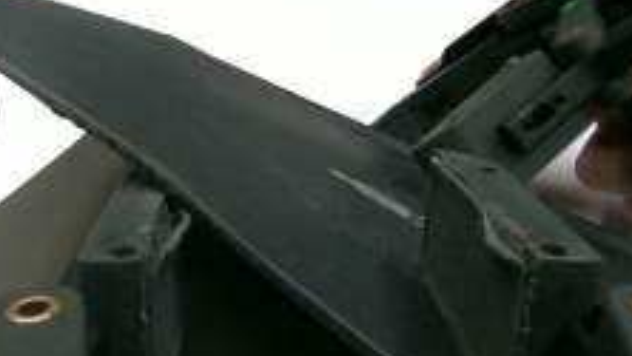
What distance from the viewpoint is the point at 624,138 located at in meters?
0.236

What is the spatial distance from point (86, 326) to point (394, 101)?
29.7 cm

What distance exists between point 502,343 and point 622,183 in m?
0.183

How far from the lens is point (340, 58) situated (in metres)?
0.388

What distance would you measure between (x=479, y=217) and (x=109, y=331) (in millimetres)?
50

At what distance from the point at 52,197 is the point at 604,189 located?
204 mm

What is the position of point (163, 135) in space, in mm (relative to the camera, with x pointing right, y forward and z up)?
(-27, 107, 8)

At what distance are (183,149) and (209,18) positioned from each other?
1.131 ft

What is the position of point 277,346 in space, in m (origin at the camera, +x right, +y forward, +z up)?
(-0.012, 0.188, -0.051)

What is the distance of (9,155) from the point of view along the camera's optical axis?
0.286 meters

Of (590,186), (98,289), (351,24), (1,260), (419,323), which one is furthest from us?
(351,24)

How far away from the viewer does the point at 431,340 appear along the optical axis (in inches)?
3.50

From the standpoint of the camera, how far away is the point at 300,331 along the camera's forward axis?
0.634ft

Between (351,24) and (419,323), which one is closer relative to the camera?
(419,323)

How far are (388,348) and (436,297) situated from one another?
20 millimetres

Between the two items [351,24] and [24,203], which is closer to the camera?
[24,203]

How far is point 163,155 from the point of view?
96mm

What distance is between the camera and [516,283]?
7.6 cm

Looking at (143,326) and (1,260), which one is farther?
(1,260)

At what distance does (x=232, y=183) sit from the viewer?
101 millimetres

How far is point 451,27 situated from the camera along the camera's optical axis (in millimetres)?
431

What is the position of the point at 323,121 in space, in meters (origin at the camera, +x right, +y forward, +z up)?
(0.002, 0.203, 0.019)

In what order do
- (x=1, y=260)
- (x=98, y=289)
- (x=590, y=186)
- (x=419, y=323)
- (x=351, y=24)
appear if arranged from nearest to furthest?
1. (x=98, y=289)
2. (x=419, y=323)
3. (x=1, y=260)
4. (x=590, y=186)
5. (x=351, y=24)
